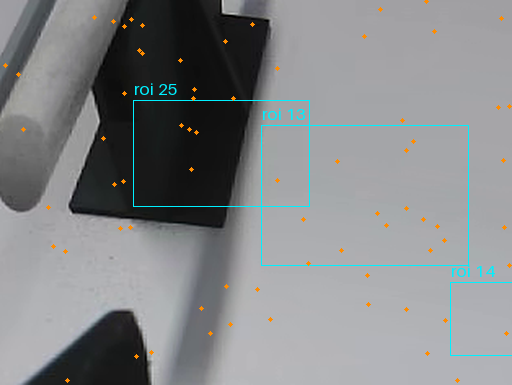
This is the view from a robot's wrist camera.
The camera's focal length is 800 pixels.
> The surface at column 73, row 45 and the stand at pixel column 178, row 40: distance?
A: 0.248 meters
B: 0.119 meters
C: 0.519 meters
B
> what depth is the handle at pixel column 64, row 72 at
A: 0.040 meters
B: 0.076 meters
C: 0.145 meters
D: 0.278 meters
D
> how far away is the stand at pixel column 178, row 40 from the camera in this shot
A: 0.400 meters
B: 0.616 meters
A
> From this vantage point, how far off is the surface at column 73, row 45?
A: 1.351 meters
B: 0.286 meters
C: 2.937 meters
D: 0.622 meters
B
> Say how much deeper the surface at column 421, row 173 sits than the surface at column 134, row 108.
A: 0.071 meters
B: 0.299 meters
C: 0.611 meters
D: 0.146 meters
A
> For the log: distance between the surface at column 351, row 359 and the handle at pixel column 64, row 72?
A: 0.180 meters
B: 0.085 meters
A
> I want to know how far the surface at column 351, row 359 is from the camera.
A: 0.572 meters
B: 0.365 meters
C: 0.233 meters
B
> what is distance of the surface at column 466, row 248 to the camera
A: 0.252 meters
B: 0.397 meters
B
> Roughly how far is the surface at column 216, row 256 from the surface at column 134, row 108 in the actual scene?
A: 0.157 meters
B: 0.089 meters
B
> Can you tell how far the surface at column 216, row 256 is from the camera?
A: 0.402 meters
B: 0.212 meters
A
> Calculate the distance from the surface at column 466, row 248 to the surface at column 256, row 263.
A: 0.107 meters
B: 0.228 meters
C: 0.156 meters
A
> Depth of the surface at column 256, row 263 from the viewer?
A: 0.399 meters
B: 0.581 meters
A
